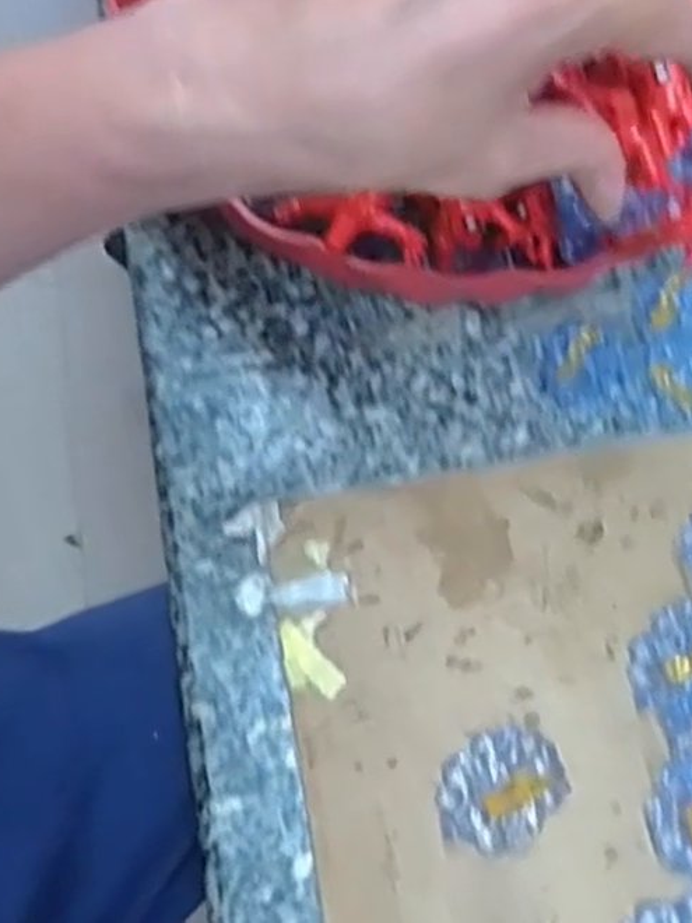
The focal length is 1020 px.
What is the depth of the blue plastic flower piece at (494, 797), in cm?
29.3
